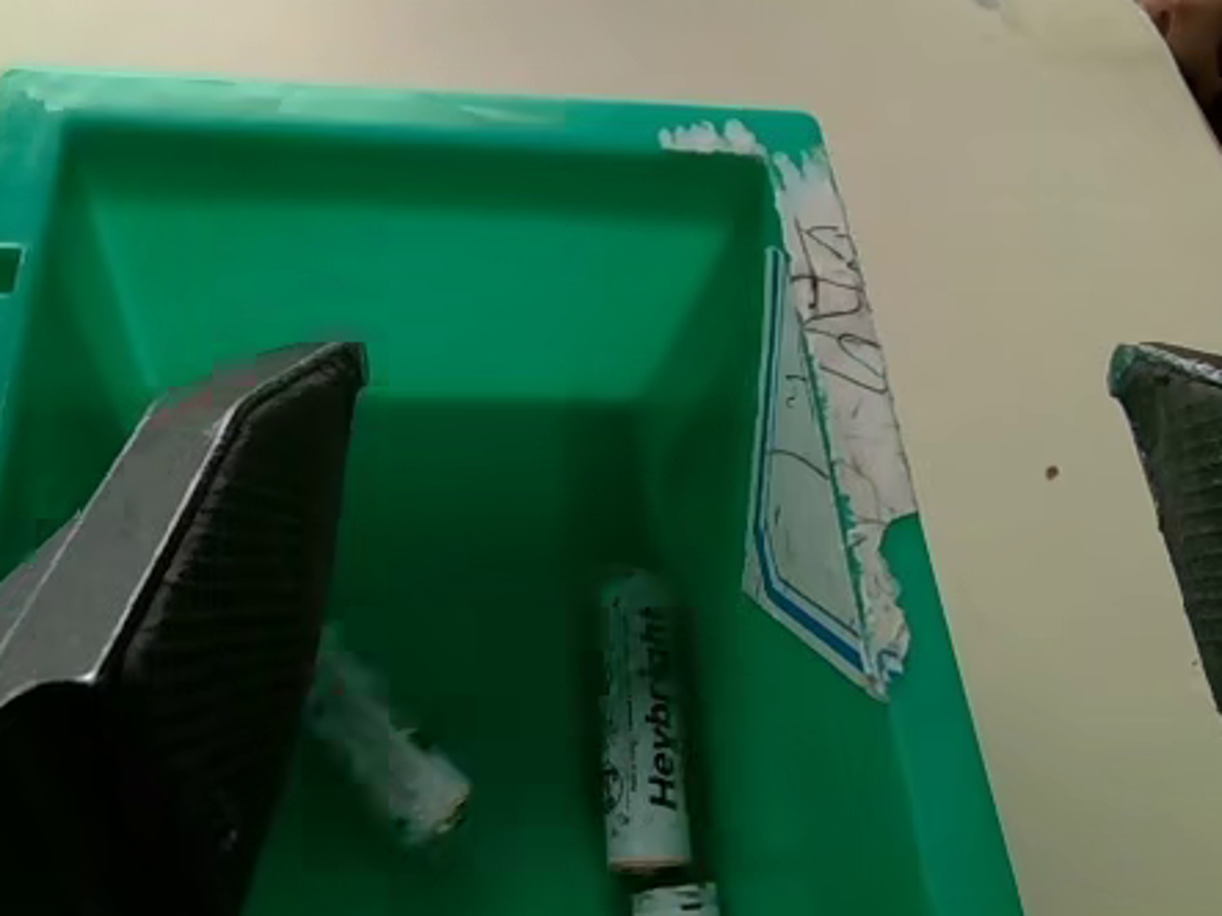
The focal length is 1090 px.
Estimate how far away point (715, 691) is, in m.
0.182
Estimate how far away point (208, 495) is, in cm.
6.7
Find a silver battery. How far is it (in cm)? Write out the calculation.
Position in the image: (409, 782)
Edges: (345, 768), (401, 719)
Size in the image = sqrt((401 - 345)**2 + (768 - 719)**2) = 74 px
True size ~ 1.1 cm
Distance = focal length * true size / size in the image = 1090 * 1.1 / 74 = 16.2 cm
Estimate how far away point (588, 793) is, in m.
0.187
